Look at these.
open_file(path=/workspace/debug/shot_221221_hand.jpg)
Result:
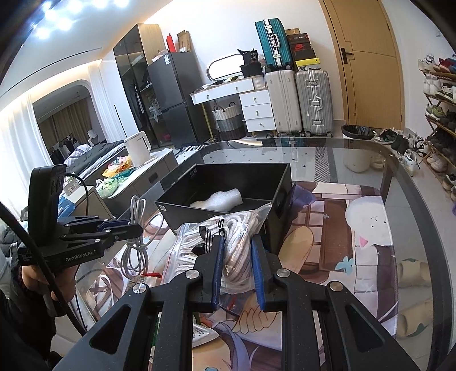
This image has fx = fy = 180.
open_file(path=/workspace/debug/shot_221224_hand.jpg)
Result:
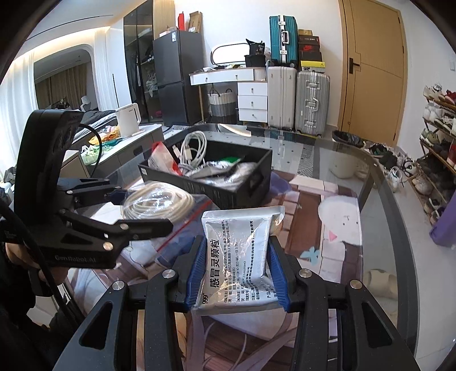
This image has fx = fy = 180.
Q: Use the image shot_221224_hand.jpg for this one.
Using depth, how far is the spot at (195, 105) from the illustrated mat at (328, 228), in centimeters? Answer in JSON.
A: {"result_cm": 242.6}
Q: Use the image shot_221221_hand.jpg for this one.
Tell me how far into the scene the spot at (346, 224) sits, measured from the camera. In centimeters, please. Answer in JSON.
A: {"result_cm": 21.6}
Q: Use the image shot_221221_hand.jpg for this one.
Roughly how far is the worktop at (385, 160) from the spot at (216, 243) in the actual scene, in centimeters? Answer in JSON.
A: {"result_cm": 48.4}
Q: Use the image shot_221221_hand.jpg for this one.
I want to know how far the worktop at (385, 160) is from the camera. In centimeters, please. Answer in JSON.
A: {"result_cm": 33.3}
